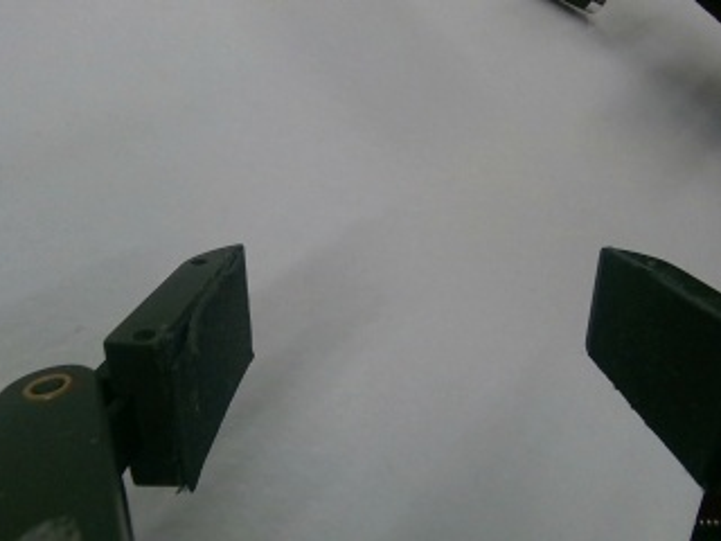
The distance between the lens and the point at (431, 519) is 143 mm.
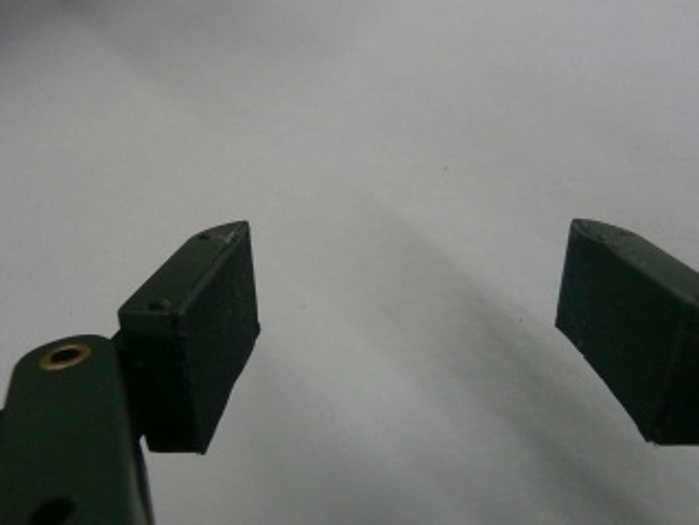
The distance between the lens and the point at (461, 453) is 123 mm.
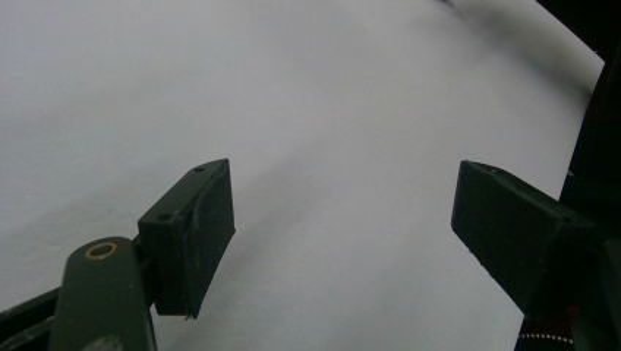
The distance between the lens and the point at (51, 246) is 116 mm.
